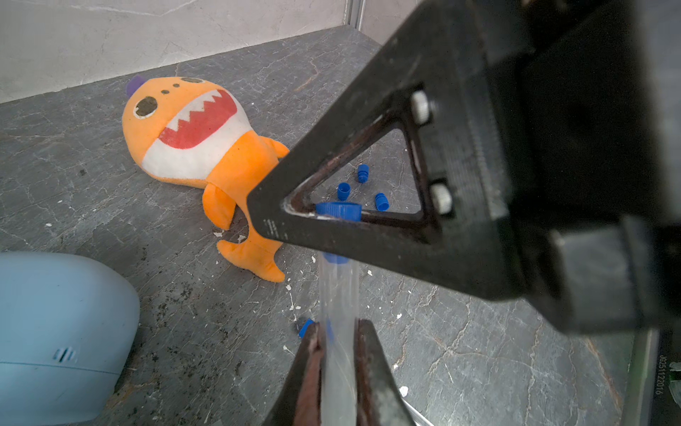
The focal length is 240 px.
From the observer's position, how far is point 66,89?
34.2 centimetres

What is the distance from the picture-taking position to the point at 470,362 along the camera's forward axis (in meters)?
0.223

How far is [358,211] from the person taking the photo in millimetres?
87

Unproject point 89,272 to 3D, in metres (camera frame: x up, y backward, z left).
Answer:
(-0.041, -0.150, 0.158)

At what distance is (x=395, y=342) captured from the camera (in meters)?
0.223

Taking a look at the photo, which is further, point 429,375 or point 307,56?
point 307,56

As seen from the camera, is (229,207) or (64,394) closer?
(64,394)

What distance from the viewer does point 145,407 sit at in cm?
17.5

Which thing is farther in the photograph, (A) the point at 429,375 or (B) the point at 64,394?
(A) the point at 429,375

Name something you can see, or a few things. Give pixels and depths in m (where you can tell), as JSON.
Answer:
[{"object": "stopper", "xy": [338, 212], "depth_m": 0.083}, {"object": "held tube", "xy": [339, 295]}]

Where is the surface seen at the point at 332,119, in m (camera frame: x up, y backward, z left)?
(0.022, -0.066, 0.002)

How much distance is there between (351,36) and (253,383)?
0.661 meters

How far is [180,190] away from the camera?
0.912ft

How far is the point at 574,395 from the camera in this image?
21.9cm

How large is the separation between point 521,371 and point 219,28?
2.146 ft

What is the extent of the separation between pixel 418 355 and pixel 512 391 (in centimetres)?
8.8

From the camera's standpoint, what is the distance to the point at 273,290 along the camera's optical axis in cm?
23.3

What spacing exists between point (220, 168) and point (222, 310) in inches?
4.92
